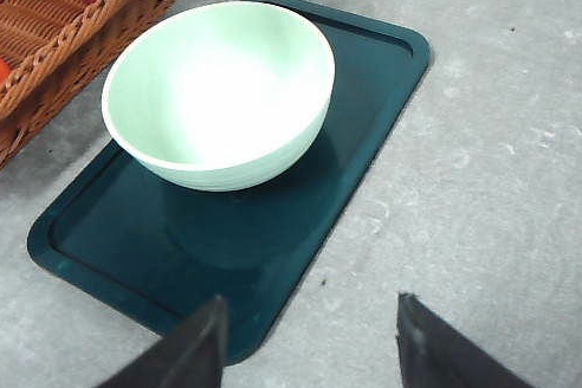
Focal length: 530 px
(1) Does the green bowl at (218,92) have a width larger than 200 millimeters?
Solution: No.
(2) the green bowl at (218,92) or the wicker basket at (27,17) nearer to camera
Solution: I'd say the green bowl.
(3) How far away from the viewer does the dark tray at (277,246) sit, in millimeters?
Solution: Estimated at 307 millimeters.
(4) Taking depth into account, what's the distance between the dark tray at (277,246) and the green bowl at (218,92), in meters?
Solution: I'd say 0.116 meters.
